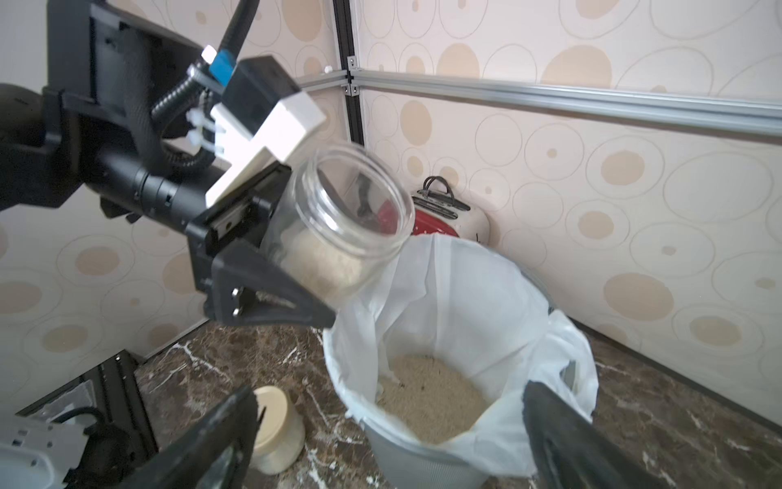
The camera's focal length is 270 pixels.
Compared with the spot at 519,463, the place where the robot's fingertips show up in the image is higher.
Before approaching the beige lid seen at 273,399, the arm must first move 17.7 centimetres to the left and 29.0 centimetres down.
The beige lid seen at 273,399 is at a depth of 40.8 centimetres.
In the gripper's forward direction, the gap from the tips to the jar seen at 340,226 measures 7.0 centimetres.
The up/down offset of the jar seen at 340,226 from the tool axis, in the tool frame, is 3.1 centimetres up.
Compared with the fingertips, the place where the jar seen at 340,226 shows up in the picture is higher.
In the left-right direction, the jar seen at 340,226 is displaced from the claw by 2.7 centimetres to the left.
